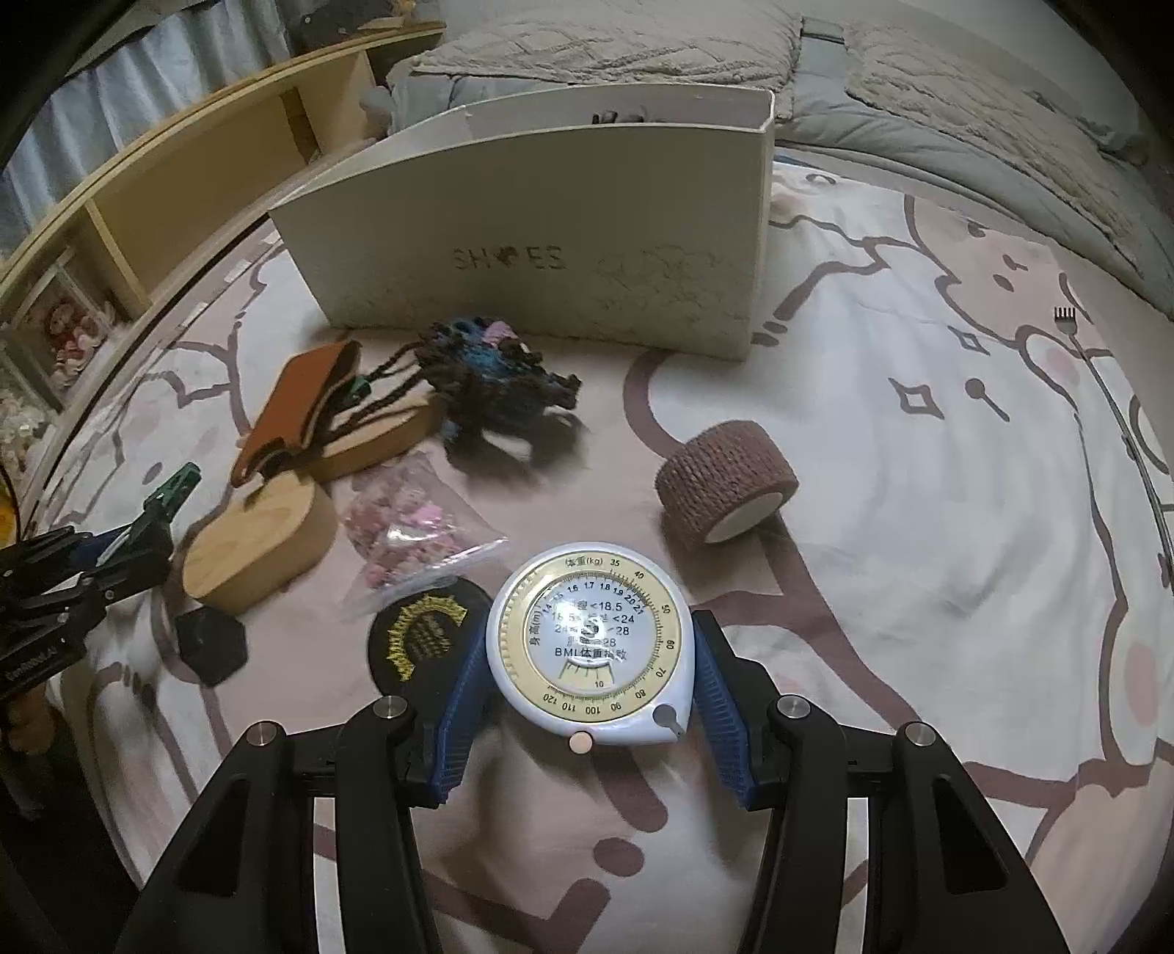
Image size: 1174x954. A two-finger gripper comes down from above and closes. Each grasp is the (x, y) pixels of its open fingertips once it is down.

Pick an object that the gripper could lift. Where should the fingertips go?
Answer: [[653, 470], [794, 548]]

